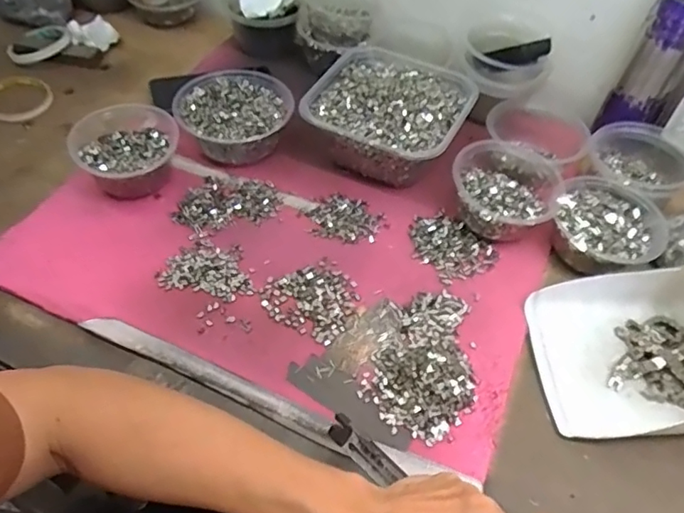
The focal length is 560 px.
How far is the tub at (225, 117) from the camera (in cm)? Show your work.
Edges: (172, 109), (294, 109)
Real size ≈ 14.7 cm
Apparent size = 294 - 172 = 122 px
Distance = focal length · real size / apparent size = 560 · 14.7 / 122 = 67.5 cm
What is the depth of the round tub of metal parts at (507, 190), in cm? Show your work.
Edges: (454, 185), (563, 185)
Real size ≈ 11.9 cm
Apparent size = 563 - 454 = 109 px
Distance = focal length · real size / apparent size = 560 · 11.9 / 109 = 61.1 cm
